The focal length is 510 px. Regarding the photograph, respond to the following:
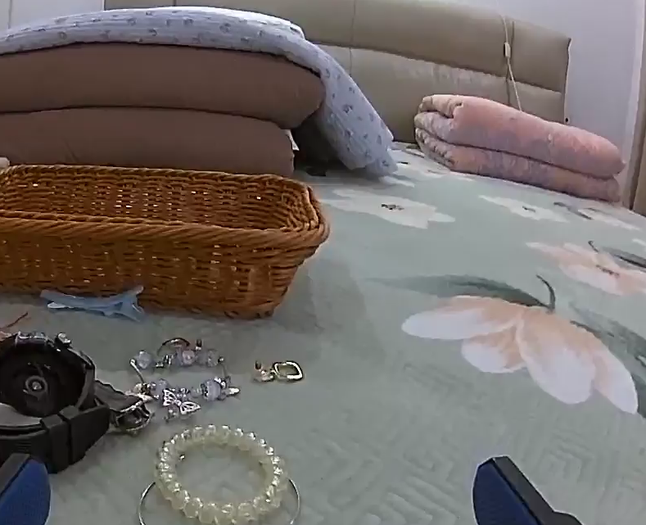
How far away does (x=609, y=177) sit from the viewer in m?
1.41

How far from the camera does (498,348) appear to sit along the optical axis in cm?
32.3

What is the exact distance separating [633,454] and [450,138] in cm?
127.2

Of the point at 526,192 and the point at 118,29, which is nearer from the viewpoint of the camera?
the point at 118,29

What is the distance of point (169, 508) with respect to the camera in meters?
0.16

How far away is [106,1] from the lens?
166.2cm

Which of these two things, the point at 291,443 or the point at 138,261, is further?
the point at 138,261

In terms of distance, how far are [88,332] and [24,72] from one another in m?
0.66

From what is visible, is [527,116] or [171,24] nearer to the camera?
[171,24]

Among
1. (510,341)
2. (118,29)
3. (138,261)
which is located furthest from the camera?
(118,29)

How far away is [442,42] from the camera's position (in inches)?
71.41

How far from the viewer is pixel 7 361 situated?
191mm

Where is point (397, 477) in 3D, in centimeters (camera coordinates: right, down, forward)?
(3.3, 8.9, 19.6)

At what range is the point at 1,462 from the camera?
0.15 metres

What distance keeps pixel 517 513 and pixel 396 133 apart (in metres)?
1.88

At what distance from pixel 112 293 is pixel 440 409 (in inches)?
8.33

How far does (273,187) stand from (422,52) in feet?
5.35

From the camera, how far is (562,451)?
0.22 meters

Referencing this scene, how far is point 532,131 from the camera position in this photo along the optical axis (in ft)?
4.44

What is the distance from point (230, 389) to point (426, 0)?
6.459 feet

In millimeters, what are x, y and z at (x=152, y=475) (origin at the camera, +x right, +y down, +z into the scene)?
(-66, 83, 176)

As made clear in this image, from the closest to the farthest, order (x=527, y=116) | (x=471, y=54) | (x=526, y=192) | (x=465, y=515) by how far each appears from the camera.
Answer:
1. (x=465, y=515)
2. (x=526, y=192)
3. (x=527, y=116)
4. (x=471, y=54)

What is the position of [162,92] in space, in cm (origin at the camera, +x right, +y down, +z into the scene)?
(-25.4, -28.4, 76.1)
